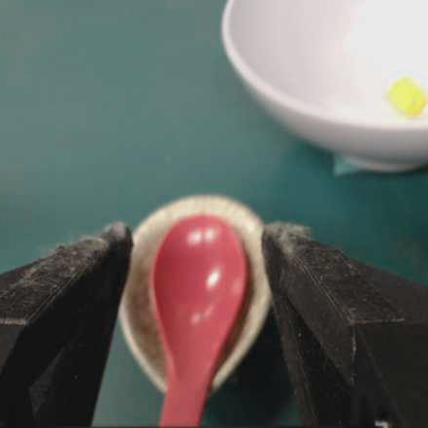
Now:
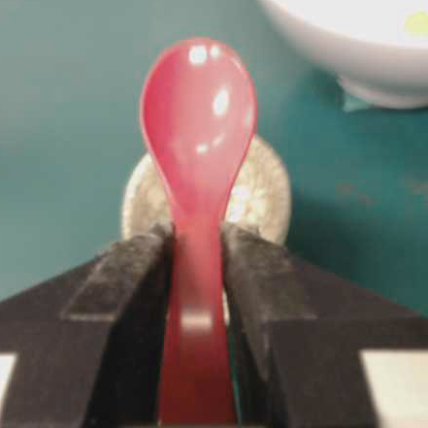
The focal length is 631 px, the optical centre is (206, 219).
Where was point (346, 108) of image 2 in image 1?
[337, 171]
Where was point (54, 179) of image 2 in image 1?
[60, 244]
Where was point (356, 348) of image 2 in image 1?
on the gripper
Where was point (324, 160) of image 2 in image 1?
[315, 223]
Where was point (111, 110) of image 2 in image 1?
[114, 175]
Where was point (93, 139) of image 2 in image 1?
[97, 204]
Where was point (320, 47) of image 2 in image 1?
[302, 121]
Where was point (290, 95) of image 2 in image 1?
[284, 159]
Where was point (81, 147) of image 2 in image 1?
[85, 212]
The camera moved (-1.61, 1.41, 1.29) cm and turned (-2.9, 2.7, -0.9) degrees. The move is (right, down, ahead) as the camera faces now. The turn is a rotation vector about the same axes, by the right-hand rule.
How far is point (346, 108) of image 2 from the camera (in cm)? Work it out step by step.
In image 1: (337, 171)
Lens distortion: small
Without the rotation = (337, 171) rotated by (2.9, -2.7, 0.9) degrees = (308, 141)
Disparity in x = 308 - 346 = -38 px
Pixels from centre = 308 - 206 = 102 px
Depth = (focal length · move right - pixels from centre · move ahead) / disparity = (631 · (-1.61) - 102 · 1.29) / (-38) = (-1015.91 - 131.58) / (-38) = -1147.49 / (-38) = 30.2 cm
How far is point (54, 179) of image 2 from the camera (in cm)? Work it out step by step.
In image 1: (60, 244)
Lens distortion: small
Without the rotation = (60, 244) rotated by (2.9, -2.7, 0.9) degrees = (28, 210)
Disparity in y = 210 - 179 = 31 px
Pixels from centre = 210 - 219 = -9 px
Depth = (focal length · move down - pixels from centre · move ahead) / disparity = (631 · 1.41 - (-9) · 1.29) / 31 = (889.71 - (-11.61)) / 31 = 901.32 / 31 = 29.1 cm
